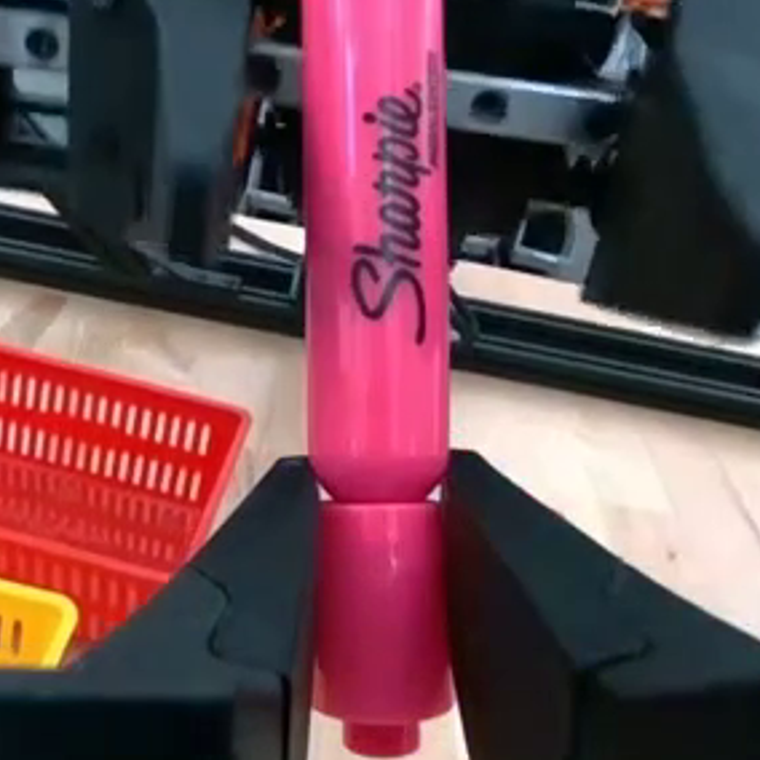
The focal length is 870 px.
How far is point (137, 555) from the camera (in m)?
0.381
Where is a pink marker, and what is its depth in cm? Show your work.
Location: (373, 70)
Edge pixels: (309, 306), (448, 304)
Size in the image = sqrt((448 - 309)^2 + (306 - 304)^2) = 139 px
Physical size: about 1.6 cm
Distance = focal length * physical size / size in the image = 870 * 1.6 / 139 = 10.0 cm
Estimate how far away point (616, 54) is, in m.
0.155
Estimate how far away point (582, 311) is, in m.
0.657
